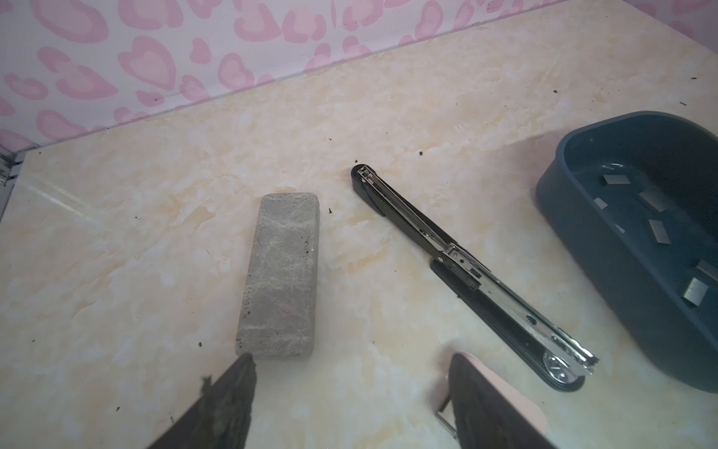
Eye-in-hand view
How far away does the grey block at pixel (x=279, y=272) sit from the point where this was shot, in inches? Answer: 9.7 in, roughly.
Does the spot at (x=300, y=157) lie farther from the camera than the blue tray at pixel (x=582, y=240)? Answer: yes
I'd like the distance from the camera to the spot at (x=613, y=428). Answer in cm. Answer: About 20.5 cm.
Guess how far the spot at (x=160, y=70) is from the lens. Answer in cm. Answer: It's about 40.6 cm away.
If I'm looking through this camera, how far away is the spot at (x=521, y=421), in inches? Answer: The depth is 2.4 in.
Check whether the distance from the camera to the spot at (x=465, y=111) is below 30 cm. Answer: no
